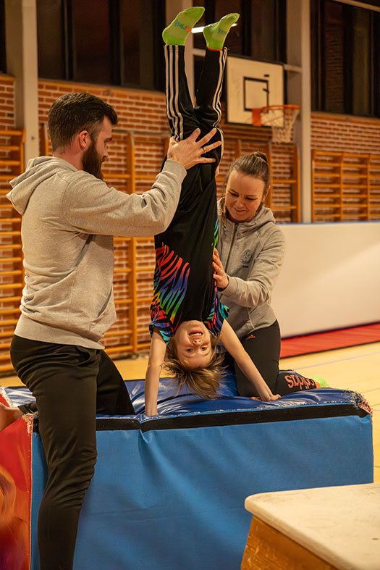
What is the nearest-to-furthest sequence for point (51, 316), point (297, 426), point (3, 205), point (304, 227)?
point (51, 316) → point (297, 426) → point (3, 205) → point (304, 227)

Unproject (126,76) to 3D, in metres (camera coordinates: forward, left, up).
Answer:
(7.16, 0.66, 2.15)

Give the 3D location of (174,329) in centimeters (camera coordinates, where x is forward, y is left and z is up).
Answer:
(260, 6, -17)

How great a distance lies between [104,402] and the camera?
2.39m

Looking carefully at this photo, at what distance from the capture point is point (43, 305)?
203 centimetres

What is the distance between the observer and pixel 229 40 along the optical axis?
8234mm

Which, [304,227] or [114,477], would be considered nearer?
[114,477]

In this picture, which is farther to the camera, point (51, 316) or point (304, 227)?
point (304, 227)

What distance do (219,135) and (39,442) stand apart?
1225mm

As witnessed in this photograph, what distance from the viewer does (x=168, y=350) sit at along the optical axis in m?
2.66

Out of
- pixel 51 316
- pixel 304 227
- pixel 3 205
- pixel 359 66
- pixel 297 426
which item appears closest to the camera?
pixel 51 316

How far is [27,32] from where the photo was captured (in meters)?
6.00

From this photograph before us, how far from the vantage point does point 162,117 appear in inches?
290

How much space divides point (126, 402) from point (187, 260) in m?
0.55

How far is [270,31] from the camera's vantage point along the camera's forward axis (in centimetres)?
850

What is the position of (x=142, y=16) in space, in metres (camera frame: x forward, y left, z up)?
(7.27, 0.50, 2.81)

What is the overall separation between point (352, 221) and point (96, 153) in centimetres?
683

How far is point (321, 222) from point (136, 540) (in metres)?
6.46

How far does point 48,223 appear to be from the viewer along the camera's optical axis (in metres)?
1.99

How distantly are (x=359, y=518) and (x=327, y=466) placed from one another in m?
1.19

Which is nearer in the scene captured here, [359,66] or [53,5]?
[53,5]

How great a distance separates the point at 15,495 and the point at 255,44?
7279 mm

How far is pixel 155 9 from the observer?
7.31m
